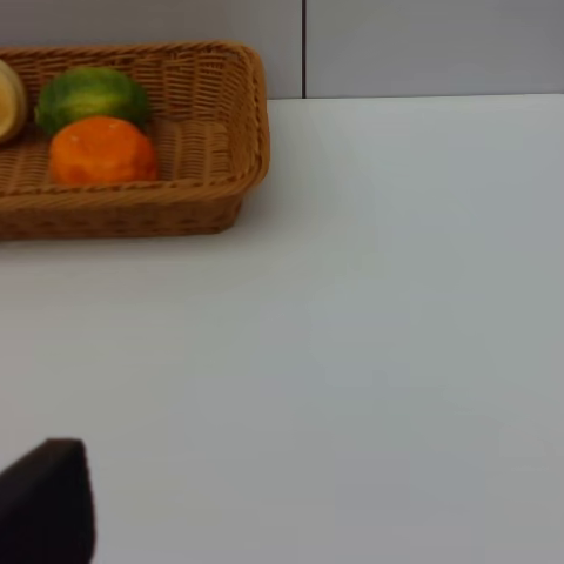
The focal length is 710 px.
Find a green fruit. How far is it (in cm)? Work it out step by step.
Pixel: (92, 96)
Opposite edges: (36, 103), (146, 93)
Size in the image = √((146 - 36)² + (103 - 93)²) = 110 px
Physical size ≈ 8.3 cm
Distance from the camera = focal length × physical size / size in the image = 710 × 8.3 / 110 = 53.6 cm
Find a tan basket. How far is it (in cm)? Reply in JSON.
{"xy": [136, 206], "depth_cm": 47.7}
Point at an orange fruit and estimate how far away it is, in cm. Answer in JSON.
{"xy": [101, 152], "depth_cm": 50.1}
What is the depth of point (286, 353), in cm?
46.6
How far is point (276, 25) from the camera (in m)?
0.62
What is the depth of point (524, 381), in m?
0.45
